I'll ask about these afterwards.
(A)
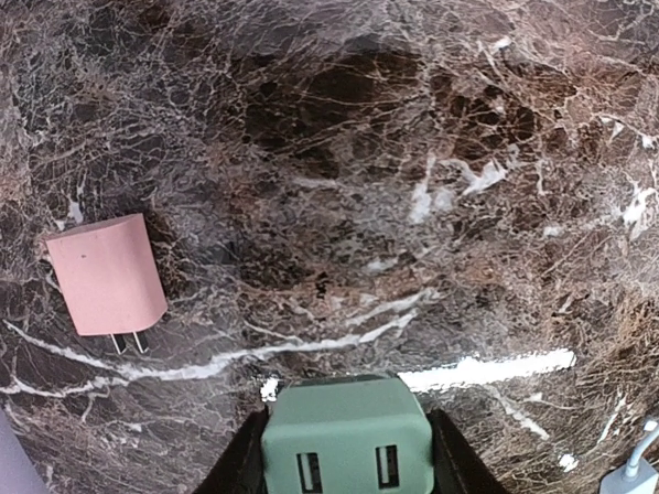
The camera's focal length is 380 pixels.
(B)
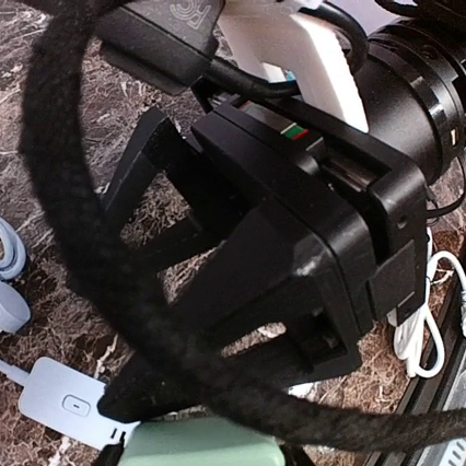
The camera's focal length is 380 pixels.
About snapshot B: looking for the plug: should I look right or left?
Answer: left
